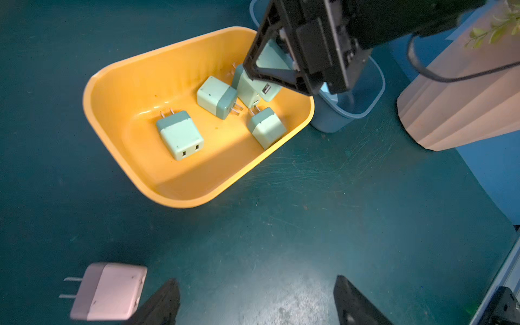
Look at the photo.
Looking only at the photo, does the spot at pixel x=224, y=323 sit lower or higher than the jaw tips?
lower
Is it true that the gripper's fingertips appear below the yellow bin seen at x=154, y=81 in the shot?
yes
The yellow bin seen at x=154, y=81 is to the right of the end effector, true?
no
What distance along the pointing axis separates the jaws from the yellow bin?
around 16.9 cm
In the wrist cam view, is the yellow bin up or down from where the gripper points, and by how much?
8.0 cm up
